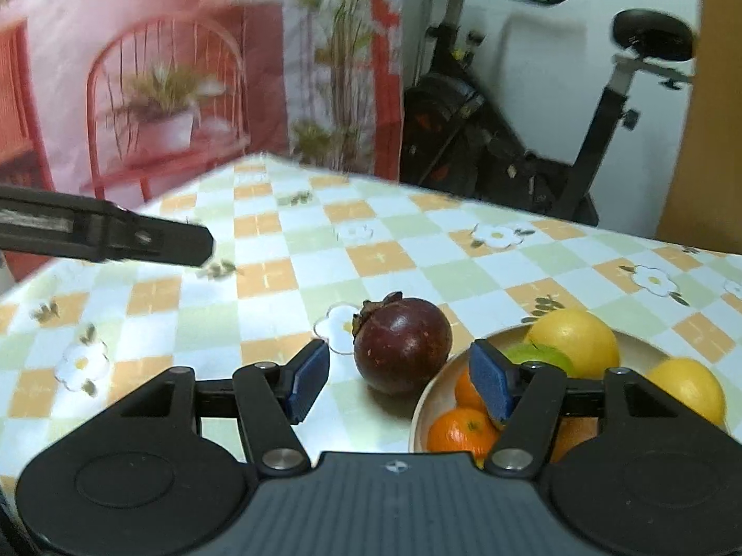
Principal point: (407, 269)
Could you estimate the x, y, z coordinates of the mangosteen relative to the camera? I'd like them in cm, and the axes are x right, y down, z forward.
(0.3, 5.1, 21.1)
